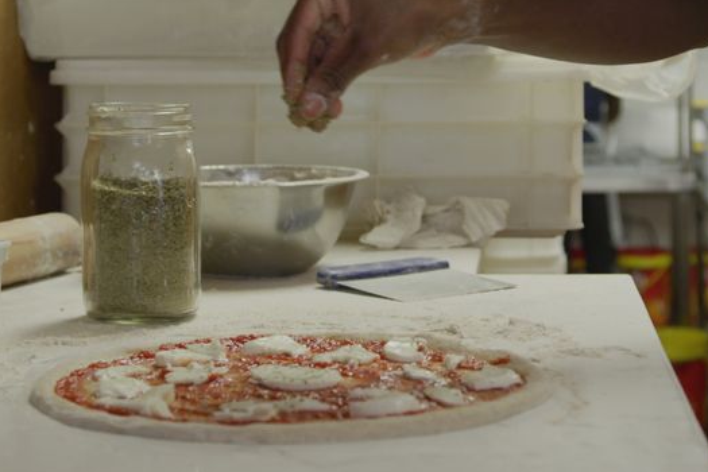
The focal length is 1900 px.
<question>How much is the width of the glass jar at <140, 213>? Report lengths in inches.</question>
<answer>3.2 inches</answer>
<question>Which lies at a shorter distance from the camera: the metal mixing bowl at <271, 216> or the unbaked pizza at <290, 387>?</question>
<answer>the unbaked pizza</answer>
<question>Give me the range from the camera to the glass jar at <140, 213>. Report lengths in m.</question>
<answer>1.336 metres</answer>
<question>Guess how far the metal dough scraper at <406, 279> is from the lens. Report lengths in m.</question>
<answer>1.511 metres</answer>
